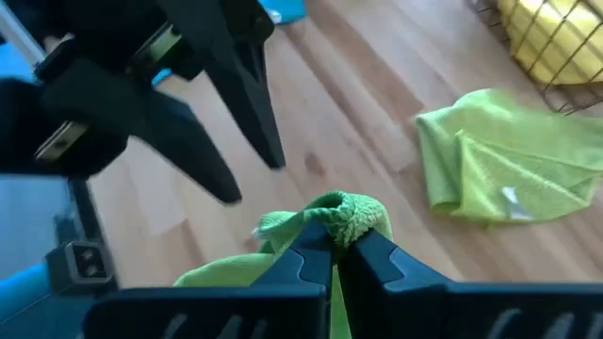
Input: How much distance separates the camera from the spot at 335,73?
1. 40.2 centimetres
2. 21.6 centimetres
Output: 1
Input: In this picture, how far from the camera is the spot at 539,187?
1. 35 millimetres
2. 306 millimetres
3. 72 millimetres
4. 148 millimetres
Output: 2
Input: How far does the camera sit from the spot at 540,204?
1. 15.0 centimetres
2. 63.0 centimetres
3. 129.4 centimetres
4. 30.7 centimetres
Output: 4
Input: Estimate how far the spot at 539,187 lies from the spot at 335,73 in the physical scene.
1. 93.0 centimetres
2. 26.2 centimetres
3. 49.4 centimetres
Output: 2
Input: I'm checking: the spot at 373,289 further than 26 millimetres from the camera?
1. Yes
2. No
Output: 1
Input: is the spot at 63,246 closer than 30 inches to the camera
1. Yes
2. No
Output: 1
